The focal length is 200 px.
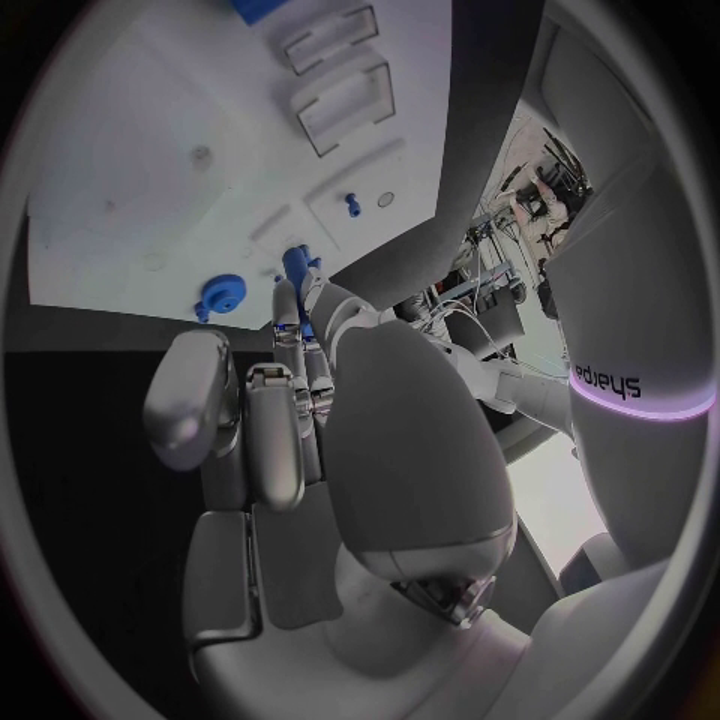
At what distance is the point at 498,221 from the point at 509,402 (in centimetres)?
281.5

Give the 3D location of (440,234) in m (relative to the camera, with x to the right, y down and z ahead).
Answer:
(0.174, -0.203, 0.363)

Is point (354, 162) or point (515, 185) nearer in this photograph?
point (354, 162)

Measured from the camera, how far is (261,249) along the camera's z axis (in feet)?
0.682

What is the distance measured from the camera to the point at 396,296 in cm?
61.6

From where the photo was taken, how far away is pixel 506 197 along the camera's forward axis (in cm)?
170.7

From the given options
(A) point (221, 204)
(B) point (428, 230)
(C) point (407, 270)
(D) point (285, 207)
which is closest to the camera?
(A) point (221, 204)

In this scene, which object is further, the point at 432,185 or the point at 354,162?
the point at 432,185

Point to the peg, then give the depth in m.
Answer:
(351, 203), 0.185 m

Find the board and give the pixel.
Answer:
(135,180)

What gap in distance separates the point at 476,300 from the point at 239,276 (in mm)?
1493

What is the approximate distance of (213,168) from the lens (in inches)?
4.05

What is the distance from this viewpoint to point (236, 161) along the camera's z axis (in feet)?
0.357

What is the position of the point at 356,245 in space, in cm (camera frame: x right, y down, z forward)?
(0.2, -13.7, 28.5)

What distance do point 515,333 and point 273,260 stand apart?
1.572 meters

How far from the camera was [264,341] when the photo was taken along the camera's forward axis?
48.8cm

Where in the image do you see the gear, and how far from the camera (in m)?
[222, 294], 0.215 m

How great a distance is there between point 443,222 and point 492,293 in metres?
1.271

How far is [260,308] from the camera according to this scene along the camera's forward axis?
32.5cm

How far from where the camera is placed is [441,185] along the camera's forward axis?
0.230m
